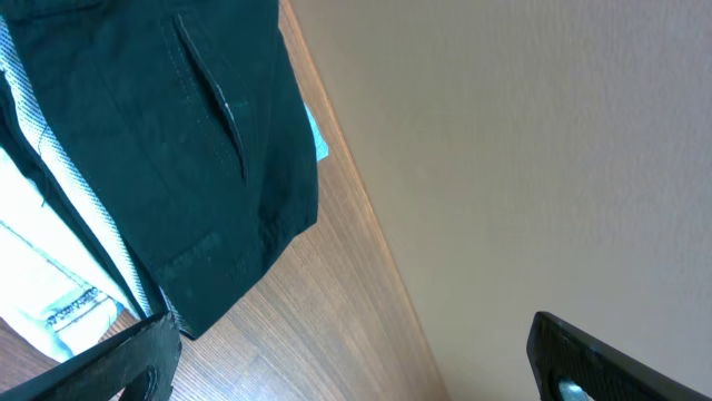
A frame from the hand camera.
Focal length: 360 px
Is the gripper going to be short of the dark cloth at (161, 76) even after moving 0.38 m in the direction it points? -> no
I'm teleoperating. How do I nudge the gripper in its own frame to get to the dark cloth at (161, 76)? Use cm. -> left 12.7 cm, then up 4.3 cm, then forward 17.5 cm
